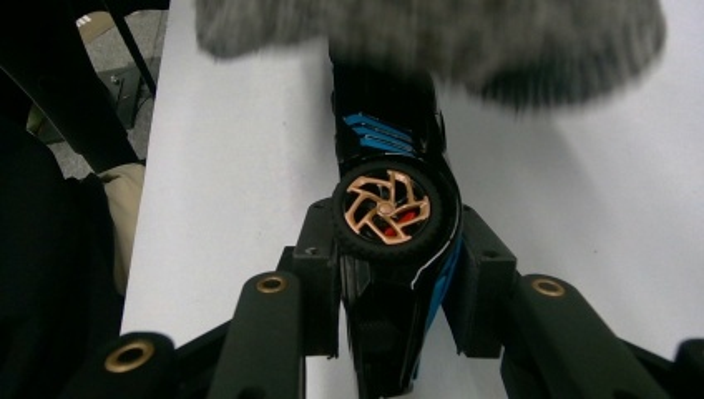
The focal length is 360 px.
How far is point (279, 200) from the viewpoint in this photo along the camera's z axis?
15.1 cm

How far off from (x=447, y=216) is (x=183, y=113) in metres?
0.159

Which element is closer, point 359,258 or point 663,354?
point 359,258

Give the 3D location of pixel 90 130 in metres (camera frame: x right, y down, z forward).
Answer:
(-0.305, -0.080, 0.418)

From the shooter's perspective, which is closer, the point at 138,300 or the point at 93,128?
the point at 138,300

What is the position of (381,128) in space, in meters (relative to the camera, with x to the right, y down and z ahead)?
(0.007, -0.017, 0.089)

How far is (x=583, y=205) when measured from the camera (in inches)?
5.39

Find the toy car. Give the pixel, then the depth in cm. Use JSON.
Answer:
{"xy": [391, 250], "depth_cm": 7.3}

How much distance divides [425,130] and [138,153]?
1232mm

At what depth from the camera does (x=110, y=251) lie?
9.89 inches

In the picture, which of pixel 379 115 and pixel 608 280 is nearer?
pixel 379 115

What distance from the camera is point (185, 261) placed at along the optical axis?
0.141m

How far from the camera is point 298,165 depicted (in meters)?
0.160

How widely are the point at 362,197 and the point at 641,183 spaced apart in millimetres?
125

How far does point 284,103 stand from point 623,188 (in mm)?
151

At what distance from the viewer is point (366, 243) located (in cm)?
7.4

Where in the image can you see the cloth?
(432, 39)

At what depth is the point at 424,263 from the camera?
0.240ft

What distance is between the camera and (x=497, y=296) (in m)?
0.071
